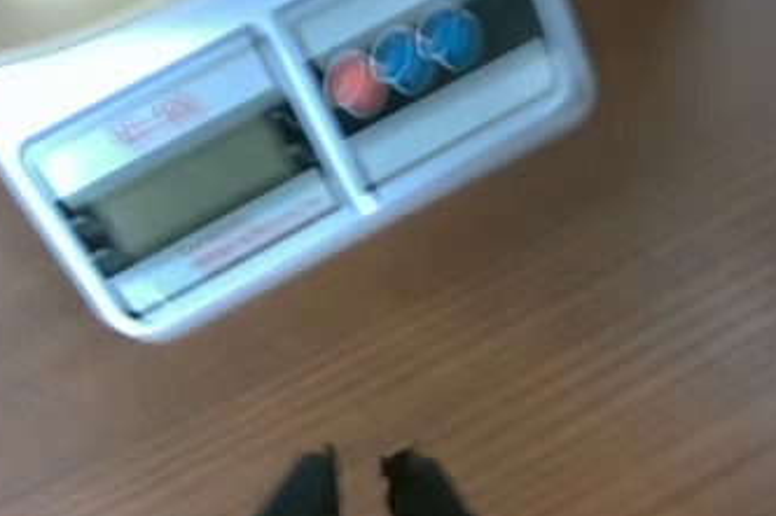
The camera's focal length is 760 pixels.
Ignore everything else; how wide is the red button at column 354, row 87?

16 mm.

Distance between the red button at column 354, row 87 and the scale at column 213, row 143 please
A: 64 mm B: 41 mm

B

